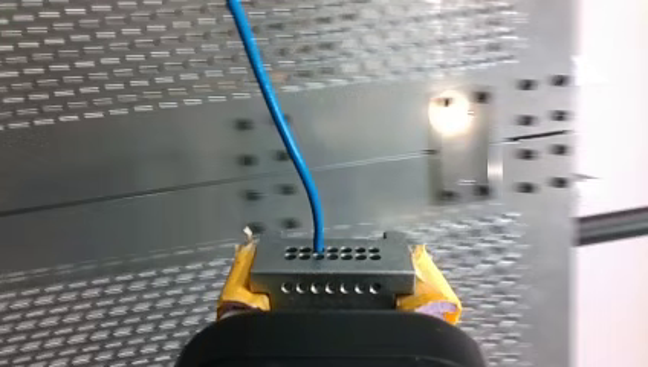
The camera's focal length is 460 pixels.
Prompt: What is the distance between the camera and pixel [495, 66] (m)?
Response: 0.390 m

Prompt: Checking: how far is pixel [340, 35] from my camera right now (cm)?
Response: 37.7 cm

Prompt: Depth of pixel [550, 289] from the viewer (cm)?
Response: 43.3 cm

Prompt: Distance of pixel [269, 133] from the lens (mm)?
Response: 388 mm

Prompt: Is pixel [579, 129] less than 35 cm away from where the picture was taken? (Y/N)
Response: N

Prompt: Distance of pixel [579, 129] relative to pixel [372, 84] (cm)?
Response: 21.6 cm

